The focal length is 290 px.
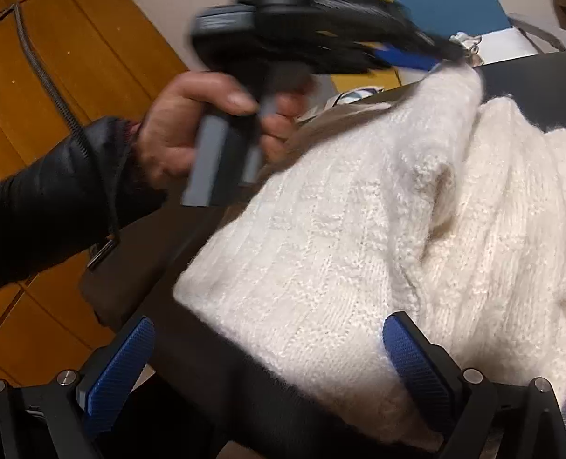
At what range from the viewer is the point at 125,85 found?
4.278 ft

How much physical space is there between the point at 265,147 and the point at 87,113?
1493 millimetres

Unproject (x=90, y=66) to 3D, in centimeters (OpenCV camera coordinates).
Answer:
(-106.6, -94.0, 114.8)

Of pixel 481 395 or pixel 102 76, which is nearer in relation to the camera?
pixel 481 395

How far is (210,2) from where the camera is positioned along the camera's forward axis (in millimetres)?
1222

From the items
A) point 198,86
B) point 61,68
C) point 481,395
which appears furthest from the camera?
point 61,68

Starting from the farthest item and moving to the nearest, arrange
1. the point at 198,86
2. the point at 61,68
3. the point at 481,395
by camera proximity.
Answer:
the point at 61,68, the point at 198,86, the point at 481,395

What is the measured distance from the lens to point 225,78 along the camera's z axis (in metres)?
0.17

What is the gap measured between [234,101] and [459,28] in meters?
1.03

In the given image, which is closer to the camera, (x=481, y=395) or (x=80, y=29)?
(x=481, y=395)

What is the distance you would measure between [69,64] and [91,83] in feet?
0.67

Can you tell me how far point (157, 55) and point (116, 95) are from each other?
1.453 feet

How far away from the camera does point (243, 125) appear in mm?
187

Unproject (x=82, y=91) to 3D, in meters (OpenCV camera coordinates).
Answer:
(-1.061, -0.759, 1.122)

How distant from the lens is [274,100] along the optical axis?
185mm

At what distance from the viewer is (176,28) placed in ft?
4.66

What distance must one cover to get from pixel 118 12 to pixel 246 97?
2034 mm

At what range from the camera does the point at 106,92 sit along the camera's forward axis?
122.7 centimetres

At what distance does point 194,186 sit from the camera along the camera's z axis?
192mm

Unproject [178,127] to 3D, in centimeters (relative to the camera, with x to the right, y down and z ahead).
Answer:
(-7.7, -7.8, 19.6)

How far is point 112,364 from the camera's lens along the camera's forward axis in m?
0.07

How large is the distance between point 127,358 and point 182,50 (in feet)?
6.54
